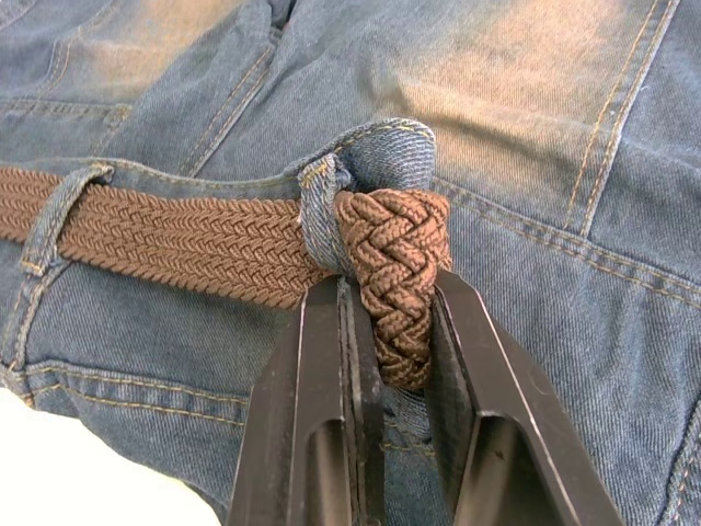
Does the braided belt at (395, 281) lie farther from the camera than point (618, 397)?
no
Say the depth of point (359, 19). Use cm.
21.4 cm
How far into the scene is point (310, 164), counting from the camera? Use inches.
3.9 in
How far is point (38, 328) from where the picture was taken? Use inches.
5.3 in
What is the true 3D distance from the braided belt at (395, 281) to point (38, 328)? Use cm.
12.6 cm
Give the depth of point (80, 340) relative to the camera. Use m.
0.132 m
